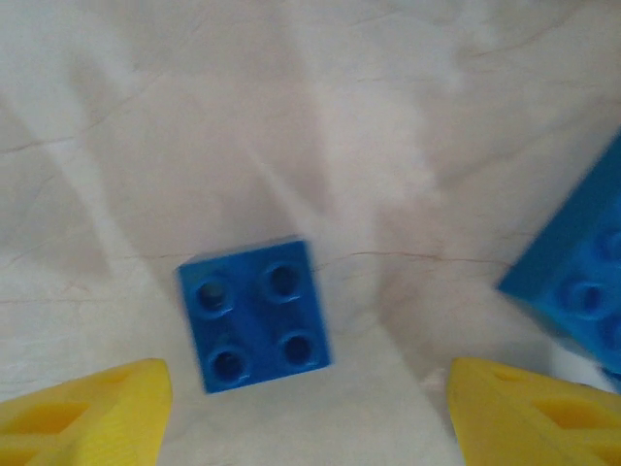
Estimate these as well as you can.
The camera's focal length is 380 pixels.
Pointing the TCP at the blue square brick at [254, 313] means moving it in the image up.
